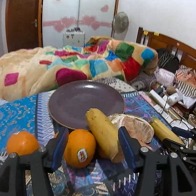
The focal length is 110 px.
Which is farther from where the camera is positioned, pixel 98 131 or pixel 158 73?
pixel 158 73

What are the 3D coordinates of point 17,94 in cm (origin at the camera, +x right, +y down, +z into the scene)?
(-37.7, -2.2, 39.7)

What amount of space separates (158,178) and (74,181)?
0.511 feet

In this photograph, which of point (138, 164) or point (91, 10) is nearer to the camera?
point (138, 164)

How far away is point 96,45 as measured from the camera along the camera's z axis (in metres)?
0.988

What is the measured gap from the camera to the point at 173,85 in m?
0.811

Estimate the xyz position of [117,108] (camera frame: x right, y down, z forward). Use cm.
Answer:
(4.8, 2.5, 25.8)

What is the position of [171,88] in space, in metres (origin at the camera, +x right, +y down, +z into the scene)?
(0.624, -0.085, 0.742)

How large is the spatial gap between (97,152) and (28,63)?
0.644 meters

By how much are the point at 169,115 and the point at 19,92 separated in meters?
0.840

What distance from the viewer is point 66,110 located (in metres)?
0.251

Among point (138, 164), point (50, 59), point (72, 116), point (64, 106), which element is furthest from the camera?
point (50, 59)

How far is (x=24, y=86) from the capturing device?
41.6 centimetres

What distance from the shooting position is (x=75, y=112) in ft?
0.817

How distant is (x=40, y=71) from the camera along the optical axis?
48.4cm

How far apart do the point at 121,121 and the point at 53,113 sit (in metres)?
0.147

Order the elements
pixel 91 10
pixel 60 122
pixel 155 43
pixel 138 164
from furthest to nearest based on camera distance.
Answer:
pixel 91 10, pixel 155 43, pixel 60 122, pixel 138 164

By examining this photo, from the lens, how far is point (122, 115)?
200 mm

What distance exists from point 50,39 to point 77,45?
24.15 inches

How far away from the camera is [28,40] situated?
180.3 cm

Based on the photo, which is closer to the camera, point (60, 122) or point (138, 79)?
point (60, 122)

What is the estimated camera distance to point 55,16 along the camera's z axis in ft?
4.534

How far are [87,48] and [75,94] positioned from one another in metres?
0.905
